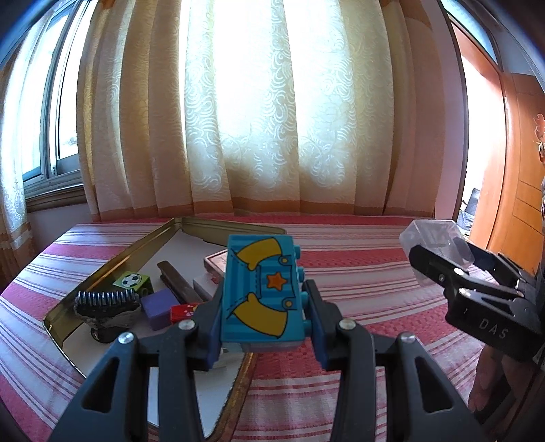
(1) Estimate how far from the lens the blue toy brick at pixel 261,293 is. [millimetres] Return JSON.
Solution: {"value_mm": 97}
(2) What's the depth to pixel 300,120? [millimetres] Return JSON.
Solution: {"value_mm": 429}
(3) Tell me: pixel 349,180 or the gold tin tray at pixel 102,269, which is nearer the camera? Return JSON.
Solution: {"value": "gold tin tray at pixel 102,269"}
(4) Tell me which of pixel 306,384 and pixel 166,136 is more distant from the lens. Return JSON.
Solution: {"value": "pixel 166,136"}
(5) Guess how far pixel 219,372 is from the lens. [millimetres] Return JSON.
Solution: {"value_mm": 143}
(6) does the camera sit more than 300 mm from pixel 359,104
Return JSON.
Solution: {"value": true}
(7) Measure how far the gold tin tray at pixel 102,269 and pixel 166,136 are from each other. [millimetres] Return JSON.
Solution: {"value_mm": 311}
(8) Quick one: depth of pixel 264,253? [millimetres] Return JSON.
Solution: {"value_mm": 113}
